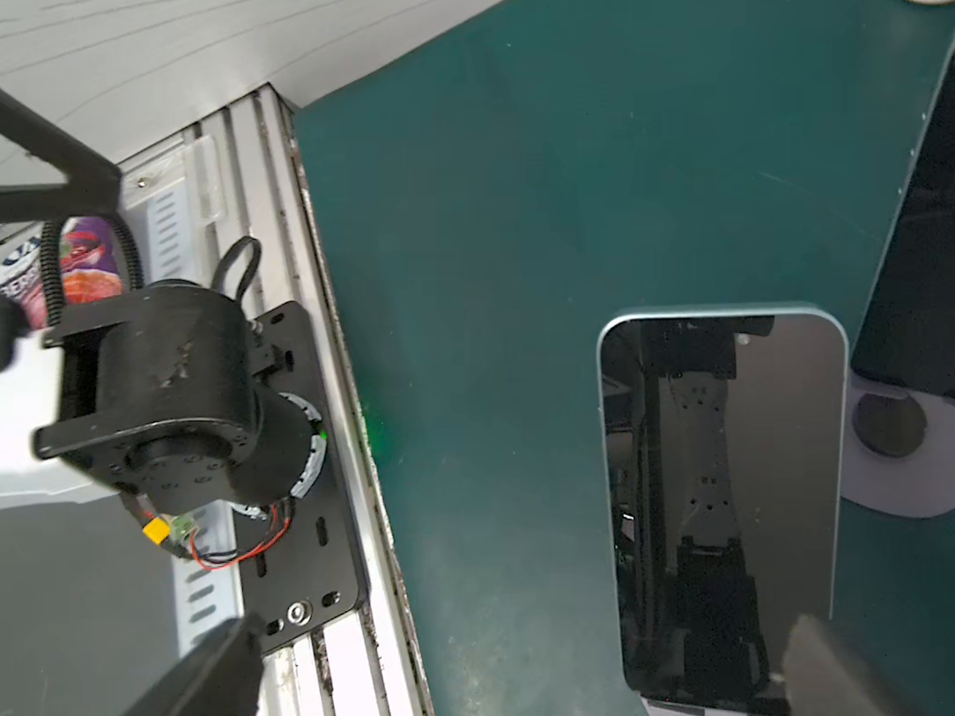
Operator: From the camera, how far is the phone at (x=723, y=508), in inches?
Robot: 7.6 inches
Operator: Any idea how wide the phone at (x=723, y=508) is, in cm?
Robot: 7.0 centimeters
